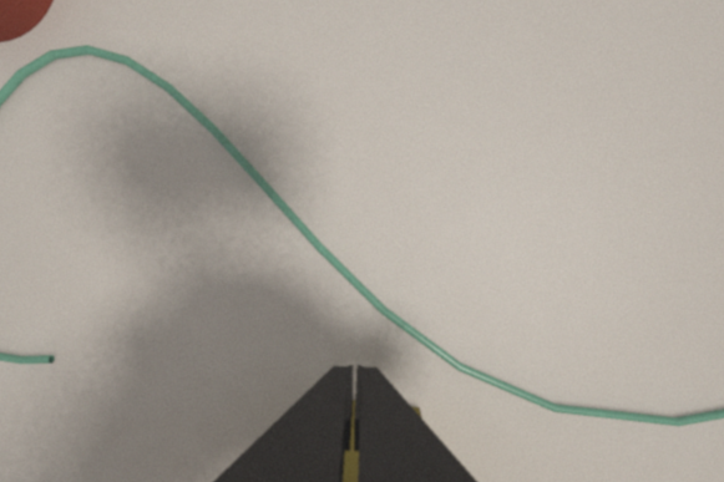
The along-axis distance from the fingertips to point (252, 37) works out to 9.1 centimeters.
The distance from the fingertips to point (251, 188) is 8.6 centimeters.
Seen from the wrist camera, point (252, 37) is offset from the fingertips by 4.0 centimeters to the left.
